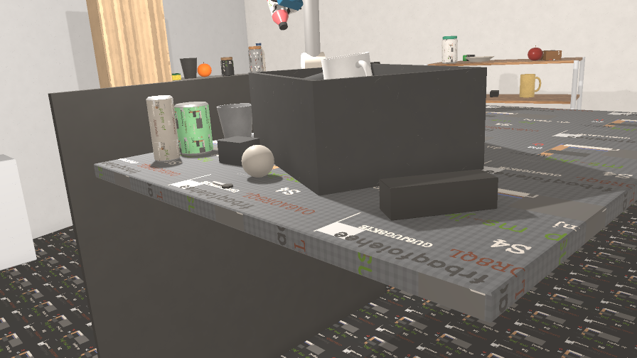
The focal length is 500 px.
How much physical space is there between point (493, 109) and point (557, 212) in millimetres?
968

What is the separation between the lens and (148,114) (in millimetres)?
1029

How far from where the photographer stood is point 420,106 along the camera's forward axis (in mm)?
784

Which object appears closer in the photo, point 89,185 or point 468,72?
point 468,72

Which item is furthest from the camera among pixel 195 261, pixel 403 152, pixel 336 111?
pixel 195 261

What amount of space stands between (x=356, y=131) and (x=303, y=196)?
4.93 inches

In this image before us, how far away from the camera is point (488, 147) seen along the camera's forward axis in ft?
3.352

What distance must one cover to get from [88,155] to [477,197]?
3.134 feet

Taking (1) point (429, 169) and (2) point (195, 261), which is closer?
(1) point (429, 169)

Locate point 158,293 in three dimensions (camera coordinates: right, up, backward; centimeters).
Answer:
(-44.8, -32.1, -140.8)

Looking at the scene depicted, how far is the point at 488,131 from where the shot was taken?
46.75 inches

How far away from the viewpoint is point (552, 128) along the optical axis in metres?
1.188

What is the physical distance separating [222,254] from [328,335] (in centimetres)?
60.1

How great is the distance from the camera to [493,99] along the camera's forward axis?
8.377 feet

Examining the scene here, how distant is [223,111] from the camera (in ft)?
3.863

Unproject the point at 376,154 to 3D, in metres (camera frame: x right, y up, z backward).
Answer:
(0.089, 0.038, -0.775)

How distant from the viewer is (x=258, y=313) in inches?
66.23
